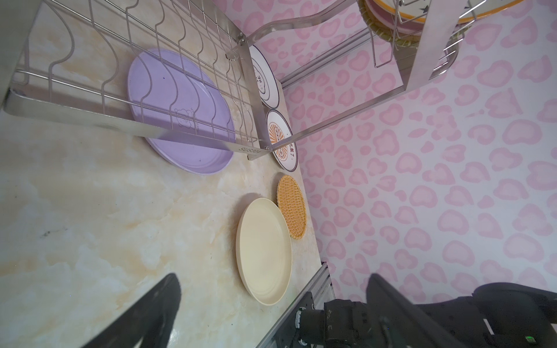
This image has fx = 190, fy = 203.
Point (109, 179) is 0 centimetres above the tabletop.
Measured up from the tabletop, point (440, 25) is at 35 centimetres.
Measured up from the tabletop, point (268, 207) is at 2 centimetres.
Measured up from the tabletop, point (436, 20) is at 34 centimetres.
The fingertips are 20 centimetres off the tabletop.
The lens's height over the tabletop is 26 centimetres.
